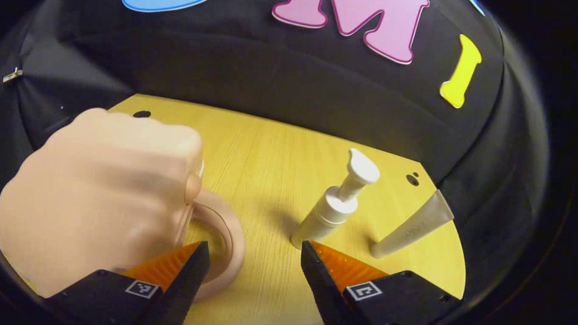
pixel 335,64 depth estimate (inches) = 15.7
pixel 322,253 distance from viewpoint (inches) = 5.0
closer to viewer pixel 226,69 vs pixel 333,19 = pixel 333,19
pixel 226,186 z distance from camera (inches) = 13.3
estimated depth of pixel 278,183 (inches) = 15.0
